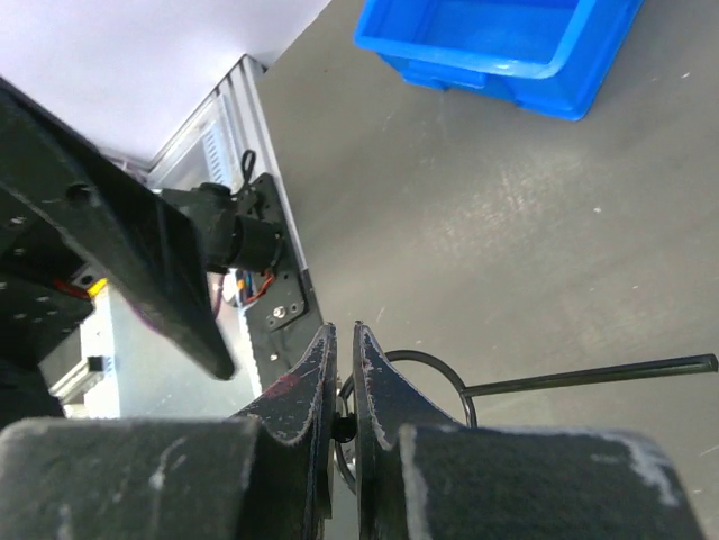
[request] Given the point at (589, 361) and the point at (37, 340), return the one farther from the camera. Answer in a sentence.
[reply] Measured from the camera, the farther of the point at (589, 361) and the point at (37, 340) is the point at (589, 361).
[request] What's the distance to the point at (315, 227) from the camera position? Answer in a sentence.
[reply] The picture puts the point at (315, 227) at a depth of 51.1 centimeters.
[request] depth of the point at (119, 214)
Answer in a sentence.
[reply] The distance between the lens and the point at (119, 214) is 14.8 centimeters.
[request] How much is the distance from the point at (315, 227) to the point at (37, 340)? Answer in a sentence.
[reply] The 3D distance between the point at (315, 227) and the point at (37, 340) comes to 34.1 centimeters.
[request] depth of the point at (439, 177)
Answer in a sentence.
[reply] The distance from the camera to the point at (439, 177) is 41.8 centimeters.
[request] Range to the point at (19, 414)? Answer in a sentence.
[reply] The distance between the lens and the point at (19, 414) is 16.8 centimeters.
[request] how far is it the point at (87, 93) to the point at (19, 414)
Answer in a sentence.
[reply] The segment joining the point at (87, 93) and the point at (19, 414) has a length of 61.6 centimeters.
